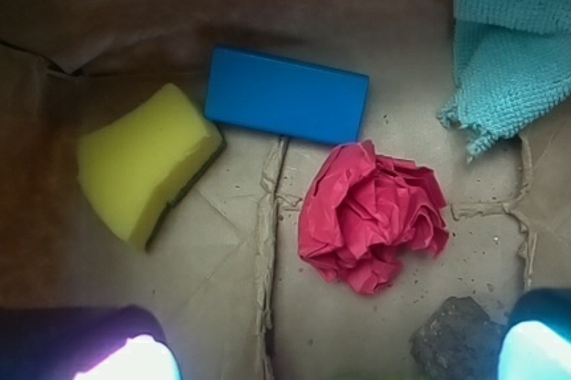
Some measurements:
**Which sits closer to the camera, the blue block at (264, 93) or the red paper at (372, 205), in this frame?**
The red paper.

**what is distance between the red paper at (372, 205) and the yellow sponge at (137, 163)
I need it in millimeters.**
90 millimeters.

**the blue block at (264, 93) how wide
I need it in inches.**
1.1 inches.

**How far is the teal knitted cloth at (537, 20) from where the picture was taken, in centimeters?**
14.0 centimeters.

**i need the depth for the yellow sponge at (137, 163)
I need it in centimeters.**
16.3 centimeters.

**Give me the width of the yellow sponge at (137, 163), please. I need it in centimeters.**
5.4 centimeters.

